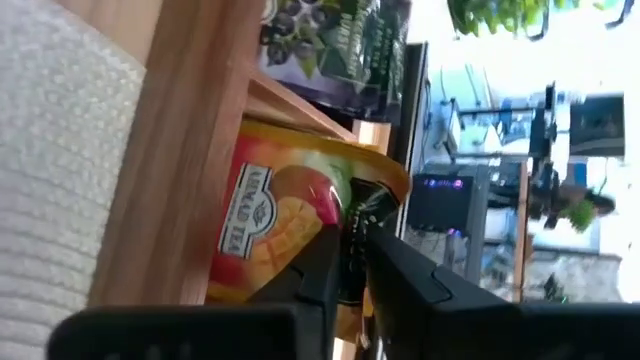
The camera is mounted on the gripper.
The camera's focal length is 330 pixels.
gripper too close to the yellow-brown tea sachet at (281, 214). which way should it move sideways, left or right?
right

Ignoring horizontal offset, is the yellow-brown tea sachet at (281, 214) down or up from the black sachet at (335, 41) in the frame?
down

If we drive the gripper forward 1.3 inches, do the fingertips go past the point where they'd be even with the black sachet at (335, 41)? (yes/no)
no

